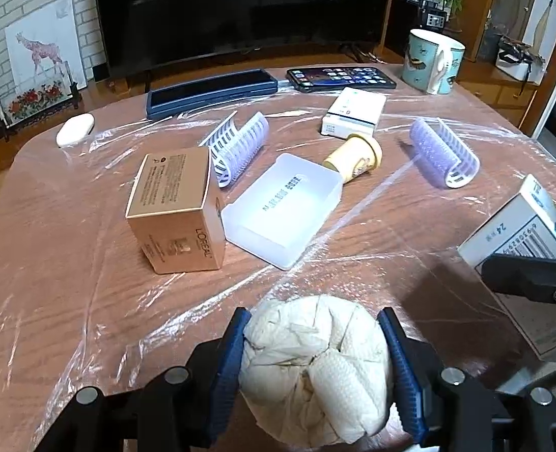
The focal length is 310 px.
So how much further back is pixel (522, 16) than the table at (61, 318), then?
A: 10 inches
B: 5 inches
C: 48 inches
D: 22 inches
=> C: 48 inches
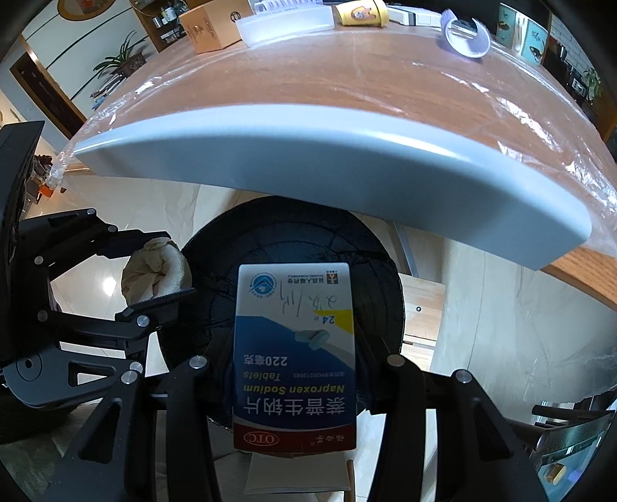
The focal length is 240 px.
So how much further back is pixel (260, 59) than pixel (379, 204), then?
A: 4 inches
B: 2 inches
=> B: 2 inches
